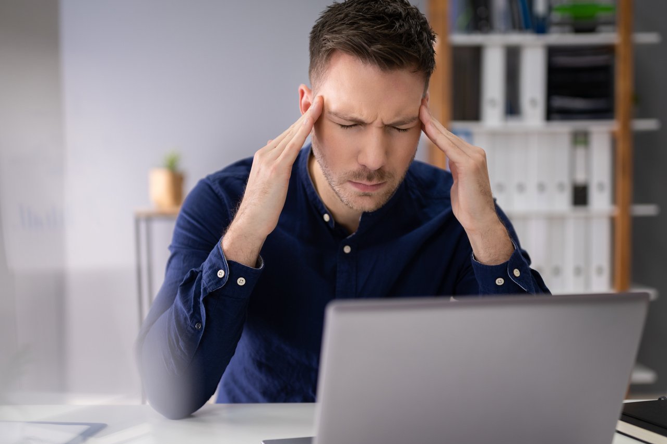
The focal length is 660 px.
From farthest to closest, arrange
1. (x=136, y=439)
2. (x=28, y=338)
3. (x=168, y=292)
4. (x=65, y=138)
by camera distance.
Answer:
(x=65, y=138), (x=28, y=338), (x=168, y=292), (x=136, y=439)

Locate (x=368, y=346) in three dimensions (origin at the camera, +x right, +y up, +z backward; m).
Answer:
(0.03, -0.11, -0.59)

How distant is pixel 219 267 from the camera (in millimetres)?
1066

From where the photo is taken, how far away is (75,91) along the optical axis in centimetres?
315

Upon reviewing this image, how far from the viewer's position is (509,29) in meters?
2.92

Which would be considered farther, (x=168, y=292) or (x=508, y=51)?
(x=508, y=51)

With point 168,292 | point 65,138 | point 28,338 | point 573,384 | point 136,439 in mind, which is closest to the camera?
point 573,384

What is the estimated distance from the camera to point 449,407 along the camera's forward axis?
638 mm

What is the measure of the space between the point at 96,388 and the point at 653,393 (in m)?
2.70

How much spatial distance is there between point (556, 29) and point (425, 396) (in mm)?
2688

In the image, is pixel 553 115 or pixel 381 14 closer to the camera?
pixel 381 14

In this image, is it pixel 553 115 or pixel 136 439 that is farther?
pixel 553 115

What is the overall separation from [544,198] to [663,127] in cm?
86

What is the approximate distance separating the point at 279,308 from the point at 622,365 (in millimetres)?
747

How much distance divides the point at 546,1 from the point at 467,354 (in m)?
2.64

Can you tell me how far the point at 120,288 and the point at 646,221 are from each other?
259 cm

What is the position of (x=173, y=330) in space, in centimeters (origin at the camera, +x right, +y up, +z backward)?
(-26, -18, -107)

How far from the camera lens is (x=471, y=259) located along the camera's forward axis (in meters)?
1.34

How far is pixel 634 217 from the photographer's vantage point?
3.26m

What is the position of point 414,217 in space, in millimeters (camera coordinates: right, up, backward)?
(174, 10, -1417)

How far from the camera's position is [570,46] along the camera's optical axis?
2.96m

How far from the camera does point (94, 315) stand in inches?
124

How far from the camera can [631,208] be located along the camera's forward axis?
2.90 m
